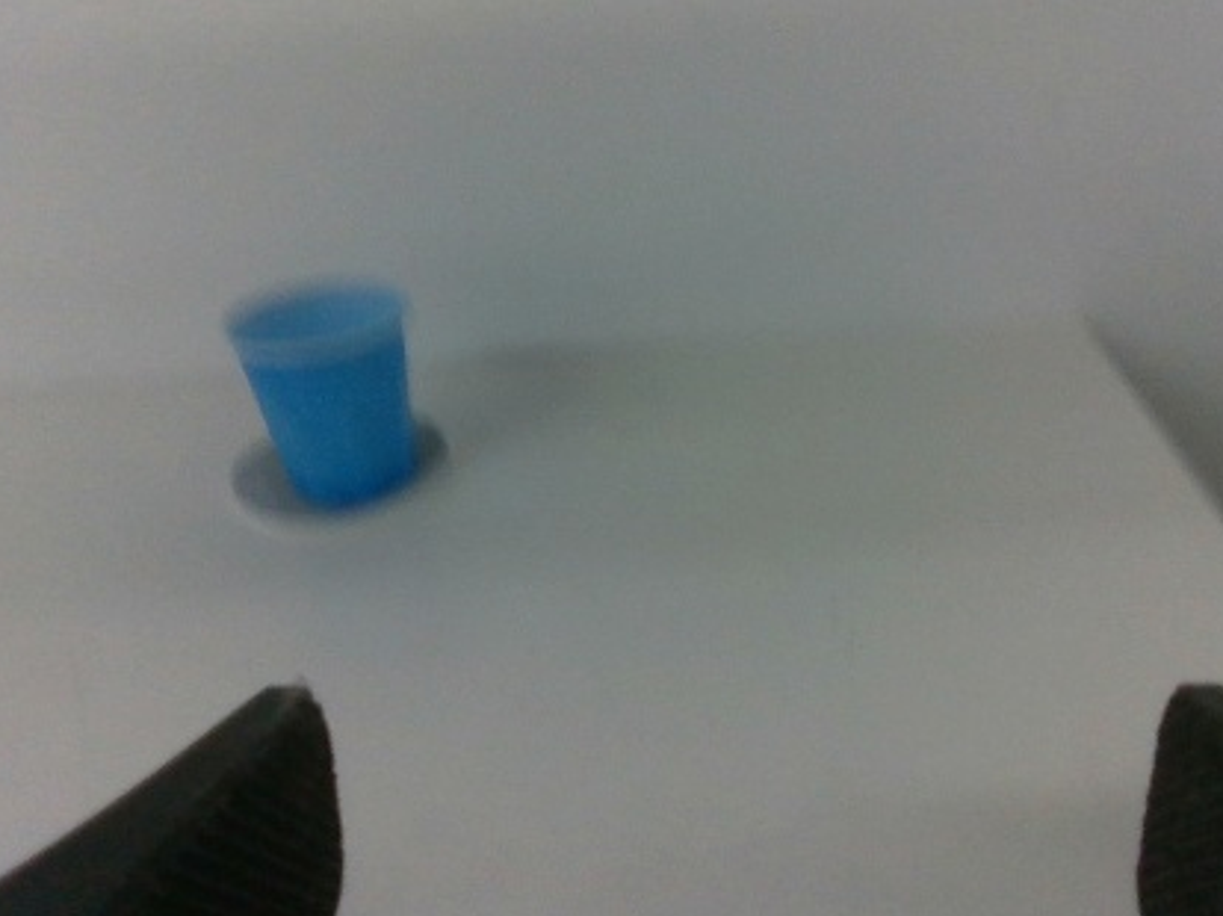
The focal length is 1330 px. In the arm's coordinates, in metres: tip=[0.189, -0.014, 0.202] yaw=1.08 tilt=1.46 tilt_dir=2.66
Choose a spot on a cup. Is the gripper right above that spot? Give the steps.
Cup: pixel (326, 391)
Where the gripper would land: below the picture
Gap right in the picture ≈ -0.148 m
Gap up in the picture ≈ 0.370 m
Picture right, in the arm's axes = (cos(yaw), sin(yaw)) = (cos(1.08), sin(1.08)) = (0.471, 0.882)
Picture up, in the arm's axes = (-sin(yaw), cos(yaw)) = (-0.882, 0.471)
Move = gap right × picture right + gap up × picture up = -0.148 × (0.471, 0.882) + 0.370 × (-0.882, 0.471) = (-0.396, 0.044) m
New position = tip + move = (0.189, -0.014) + (-0.396, 0.044) = (-0.207, 0.030) m
Length of the move = √((-0.396)² + 0.044²) = 0.398 m
Lined up (within 0.02 m)? 0.398 ≥ 0.02, so no
